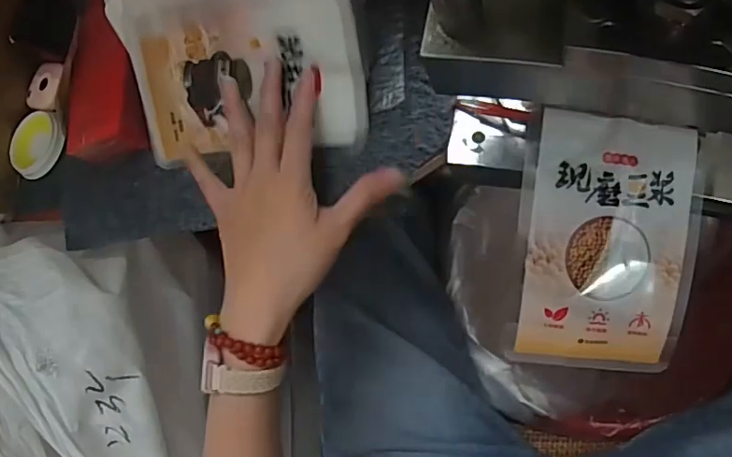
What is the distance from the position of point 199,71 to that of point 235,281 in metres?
0.16

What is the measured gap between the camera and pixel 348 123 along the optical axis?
0.39 m

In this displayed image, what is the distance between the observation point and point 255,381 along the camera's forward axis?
33.2cm

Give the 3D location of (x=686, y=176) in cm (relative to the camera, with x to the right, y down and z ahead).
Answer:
(18.0, -3.8, 29.6)

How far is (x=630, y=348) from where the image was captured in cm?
31.9

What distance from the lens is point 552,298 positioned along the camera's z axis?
0.32m

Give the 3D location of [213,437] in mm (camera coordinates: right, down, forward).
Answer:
(-101, 125, 341)

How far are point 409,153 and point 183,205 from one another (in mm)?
175

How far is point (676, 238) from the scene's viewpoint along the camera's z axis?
0.983 feet

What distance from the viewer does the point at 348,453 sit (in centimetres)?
48.6

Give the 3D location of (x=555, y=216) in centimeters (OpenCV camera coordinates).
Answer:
(10.8, -0.9, 32.1)

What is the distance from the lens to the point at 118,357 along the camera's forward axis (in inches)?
16.53

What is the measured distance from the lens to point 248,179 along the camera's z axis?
369 mm

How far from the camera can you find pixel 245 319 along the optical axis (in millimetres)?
339
